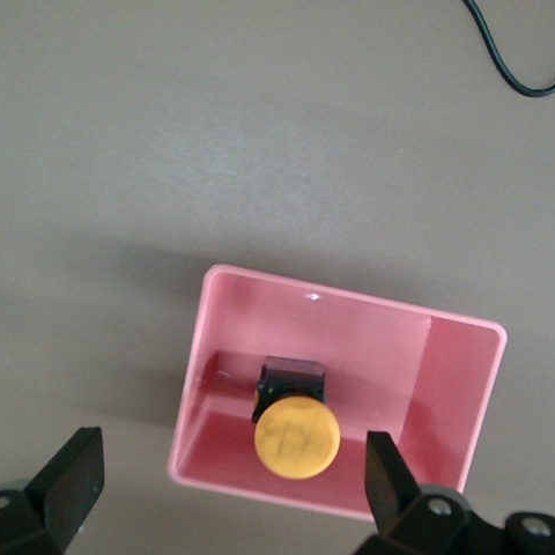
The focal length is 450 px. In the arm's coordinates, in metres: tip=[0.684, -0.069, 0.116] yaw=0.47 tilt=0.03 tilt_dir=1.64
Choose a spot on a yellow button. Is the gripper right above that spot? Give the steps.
Yellow button: at (295, 439)
Where the gripper would land: (246, 358)
Gap right in the picture ≈ 0.024 m
Gap up in the picture ≈ -0.015 m
Picture right, in the arm's axes = (cos(yaw), sin(yaw)) = (cos(0.47), sin(0.47)) = (0.892, 0.453)
Picture up, in the arm's axes = (-sin(yaw), cos(yaw)) = (-0.453, 0.892)
Move = gap right * picture right + gap up * picture up = 0.024 * (0.892, 0.453) + (-0.015) * (-0.453, 0.892) = (0.028, -0.003) m
Goal = tip + move = (0.684, -0.069) + (0.028, -0.003) = (0.712, -0.072) m
Length of the move = sqrt(0.028^2 + (-0.003)^2) = 0.028 m
Lined up (within 0.02 m)? 0.028 >= 0.02, so no
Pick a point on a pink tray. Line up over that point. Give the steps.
Pink tray: at (449, 393)
Where the gripper would land: (246, 358)
Gap right in the picture ≈ 0.111 m
Gap up in the picture ≈ -0.011 m
Picture right, in the arm's axes = (cos(yaw), sin(yaw)) = (cos(0.47), sin(0.47)) = (0.892, 0.453)
Picture up, in the arm's axes = (-sin(yaw), cos(yaw)) = (-0.453, 0.892)
Move = gap right * picture right + gap up * picture up = 0.111 * (0.892, 0.453) + (-0.011) * (-0.453, 0.892) = (0.104, 0.040) m
Goal = tip + move = (0.684, -0.069) + (0.104, 0.040) = (0.788, -0.029) m
Length of the move = sqrt(0.104^2 + 0.040^2) = 0.111 m
Lined up to begin with (within 0.02 m)? 0.111 >= 0.02, so no
